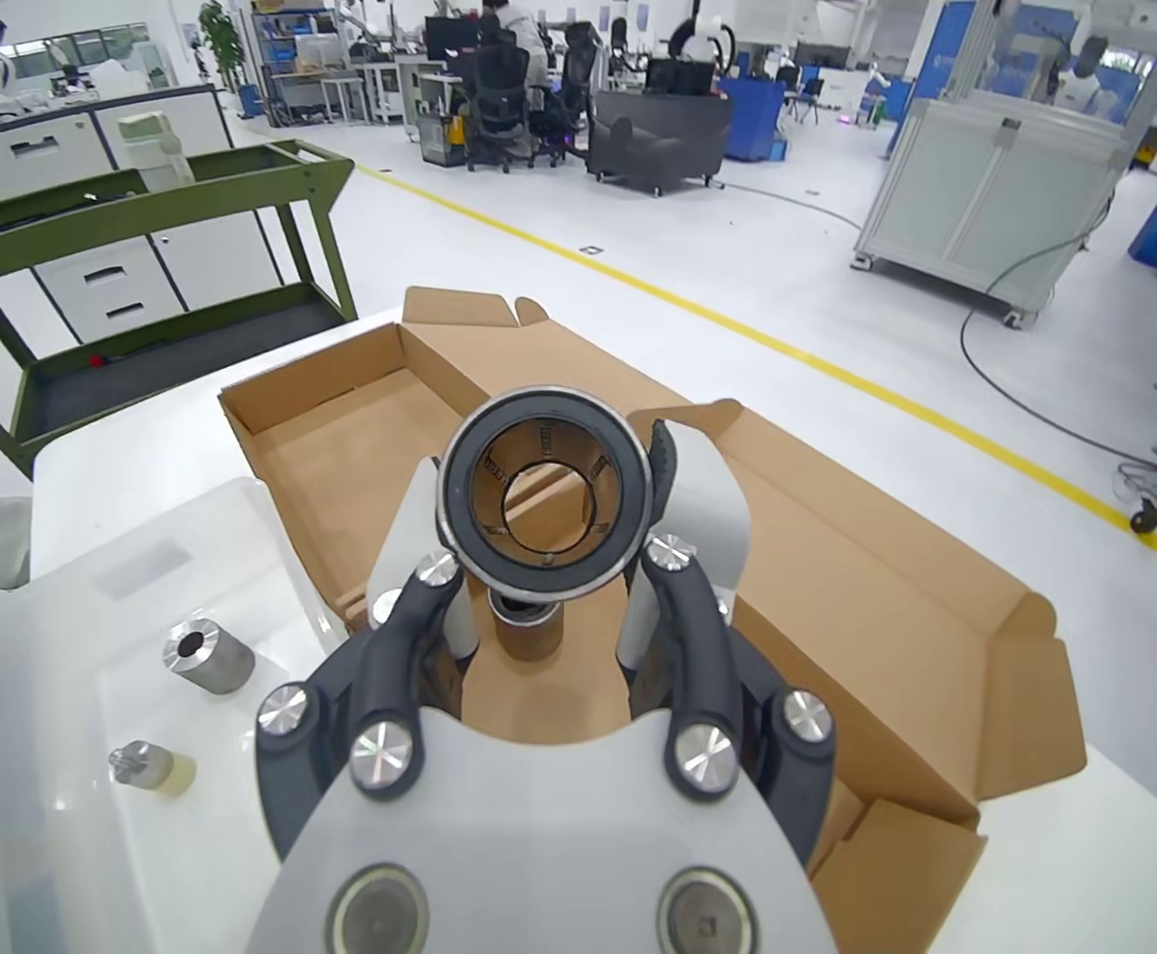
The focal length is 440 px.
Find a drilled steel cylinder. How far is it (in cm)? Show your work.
Location: (208, 655)
Opposite edges: (168, 633), (249, 677)
Size in pixels = √((249 - 168)² + (677 - 633)²) = 92 px
Actual size ≈ 6.3 cm
Depth = focal length · actual size / size in pixels = 440 · 6.3 / 92 = 30.1 cm
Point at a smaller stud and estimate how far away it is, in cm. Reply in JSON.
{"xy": [146, 767], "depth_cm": 24.0}
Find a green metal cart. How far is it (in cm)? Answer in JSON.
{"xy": [241, 193], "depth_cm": 68.7}
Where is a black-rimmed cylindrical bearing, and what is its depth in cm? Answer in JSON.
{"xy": [544, 492], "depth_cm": 35.6}
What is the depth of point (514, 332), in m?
0.644
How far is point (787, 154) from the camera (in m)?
4.935
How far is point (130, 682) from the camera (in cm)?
31.0
